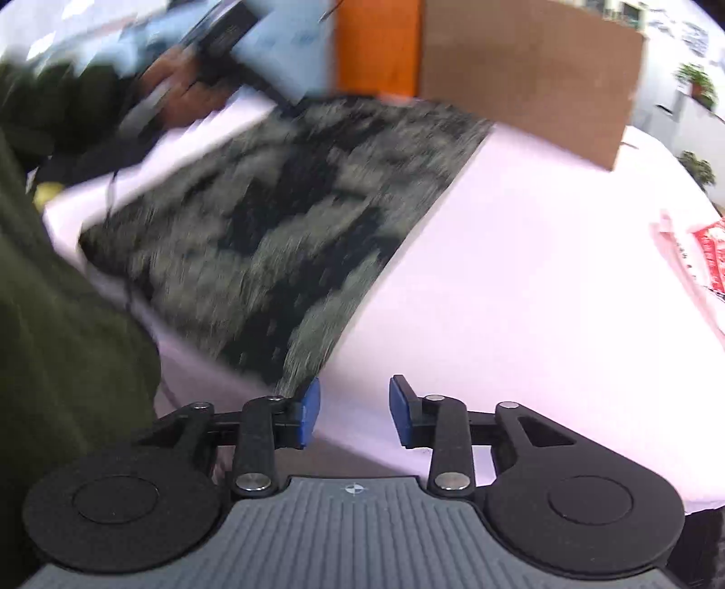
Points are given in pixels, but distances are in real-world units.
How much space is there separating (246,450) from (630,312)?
329 mm

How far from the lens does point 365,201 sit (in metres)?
0.33

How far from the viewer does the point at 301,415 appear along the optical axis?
0.09 m

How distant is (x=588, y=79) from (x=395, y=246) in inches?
18.97

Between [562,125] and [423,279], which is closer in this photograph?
[423,279]

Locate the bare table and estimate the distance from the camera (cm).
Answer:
(520,271), 27.0 cm

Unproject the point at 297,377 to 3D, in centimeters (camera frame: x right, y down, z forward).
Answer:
(-3.1, 4.5, 20.7)

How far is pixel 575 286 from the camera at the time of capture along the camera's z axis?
25.9 centimetres

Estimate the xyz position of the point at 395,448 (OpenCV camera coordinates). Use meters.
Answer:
(0.026, 0.080, 0.179)

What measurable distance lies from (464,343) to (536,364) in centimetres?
5.5

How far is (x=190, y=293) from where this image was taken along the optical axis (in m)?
0.25

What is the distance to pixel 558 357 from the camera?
0.21 meters

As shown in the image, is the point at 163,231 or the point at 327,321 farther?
the point at 163,231

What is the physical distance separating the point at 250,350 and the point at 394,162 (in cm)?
29.2

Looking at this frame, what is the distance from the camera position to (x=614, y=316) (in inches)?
9.26

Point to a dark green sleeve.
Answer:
[54, 317]

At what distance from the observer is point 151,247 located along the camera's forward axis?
29.1 cm

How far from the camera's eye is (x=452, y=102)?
573 millimetres

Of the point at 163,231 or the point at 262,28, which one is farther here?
the point at 262,28
